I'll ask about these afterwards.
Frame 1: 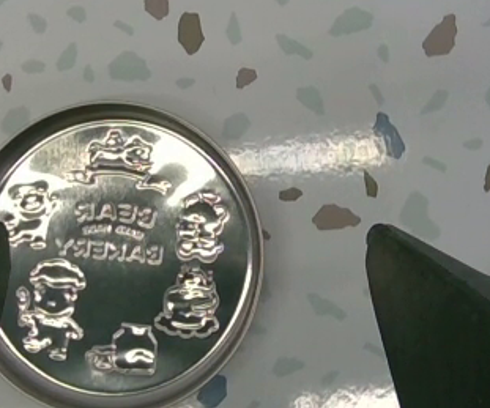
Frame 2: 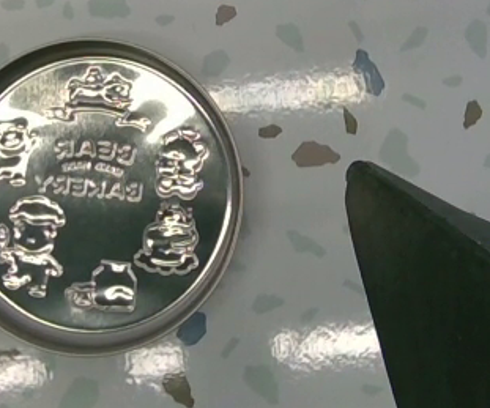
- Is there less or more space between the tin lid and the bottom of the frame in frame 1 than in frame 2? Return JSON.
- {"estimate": "less"}
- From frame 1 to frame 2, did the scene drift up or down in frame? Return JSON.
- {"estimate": "up"}
